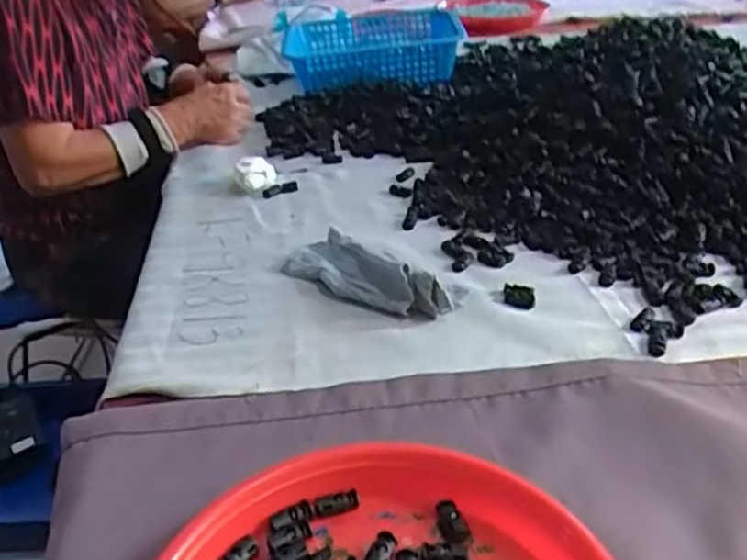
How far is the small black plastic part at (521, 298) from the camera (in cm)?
66.6
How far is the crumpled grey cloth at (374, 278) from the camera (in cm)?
67.8
